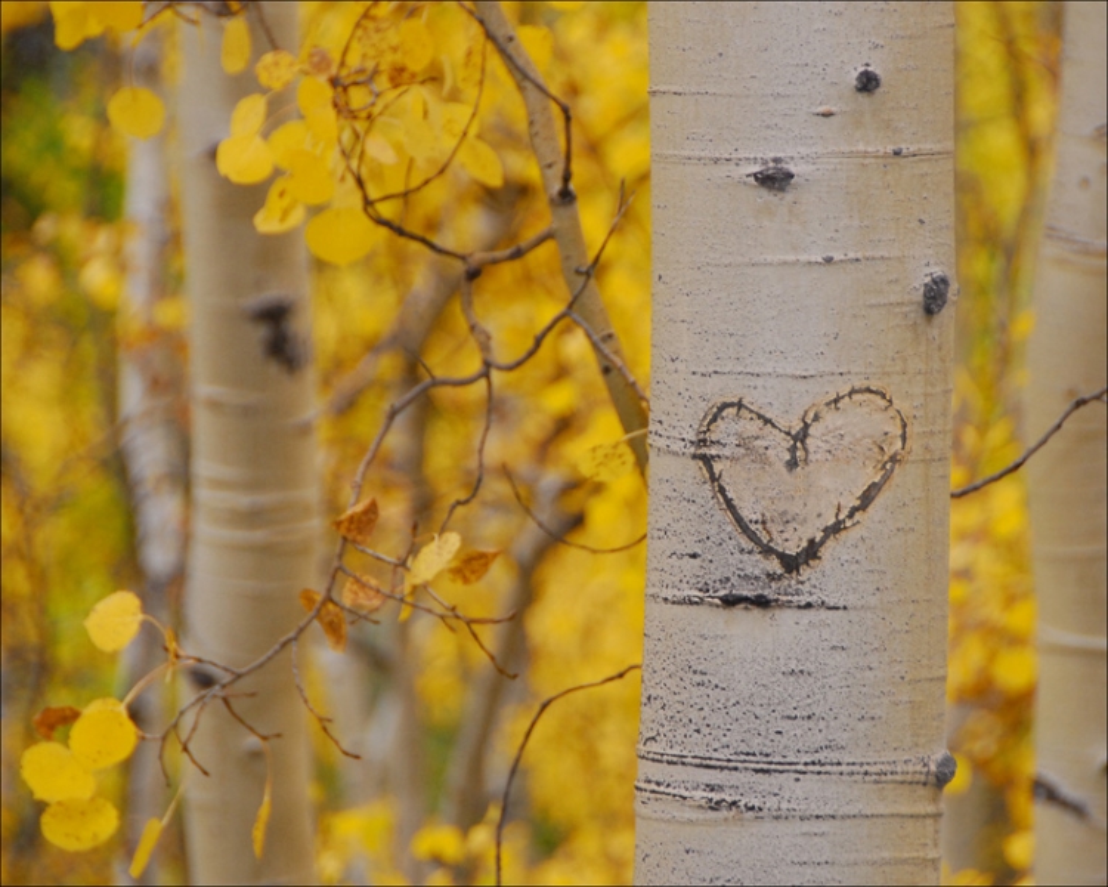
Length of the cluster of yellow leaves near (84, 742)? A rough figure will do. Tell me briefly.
About 0.2 m.
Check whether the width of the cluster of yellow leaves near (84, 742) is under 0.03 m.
no
